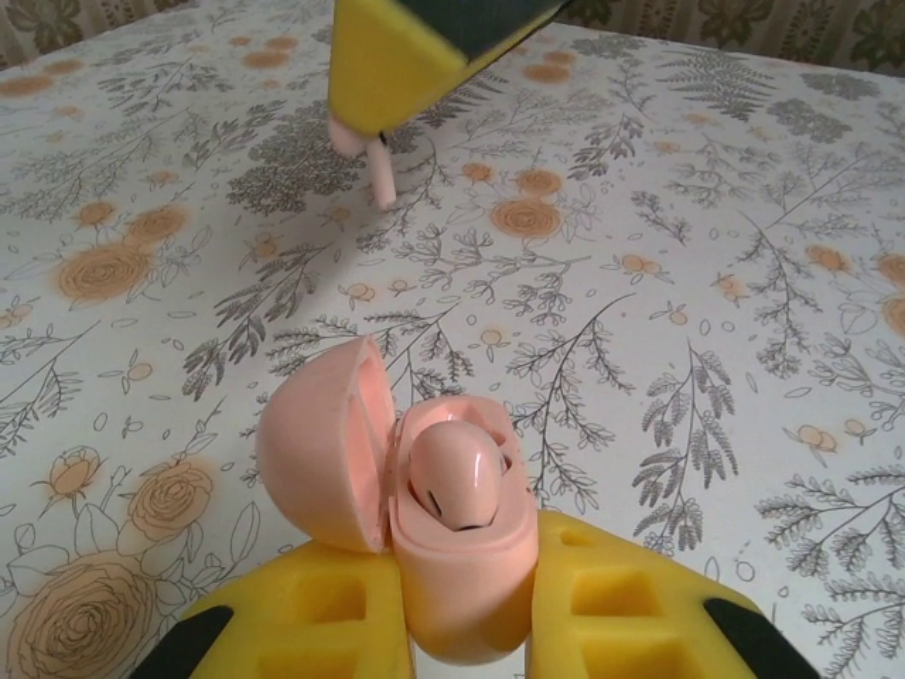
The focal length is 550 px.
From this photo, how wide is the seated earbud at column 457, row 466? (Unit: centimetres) 1.2 centimetres
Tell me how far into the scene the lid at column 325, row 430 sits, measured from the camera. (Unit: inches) 2.7 inches
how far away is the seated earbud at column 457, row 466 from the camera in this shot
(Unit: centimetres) 7.1 centimetres
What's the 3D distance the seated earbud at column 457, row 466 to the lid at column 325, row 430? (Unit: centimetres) 1.7 centimetres
